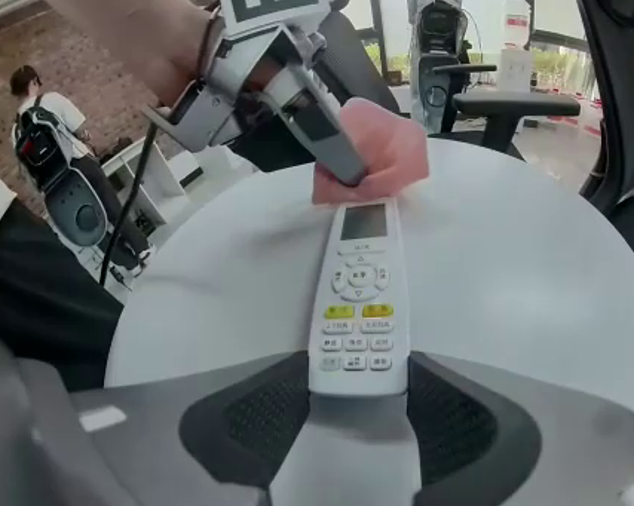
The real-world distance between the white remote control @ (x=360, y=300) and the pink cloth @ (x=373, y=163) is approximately 4.8 inches.
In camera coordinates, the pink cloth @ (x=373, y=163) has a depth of 7.1 inches.
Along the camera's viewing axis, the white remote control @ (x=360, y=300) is 4.8 inches out.
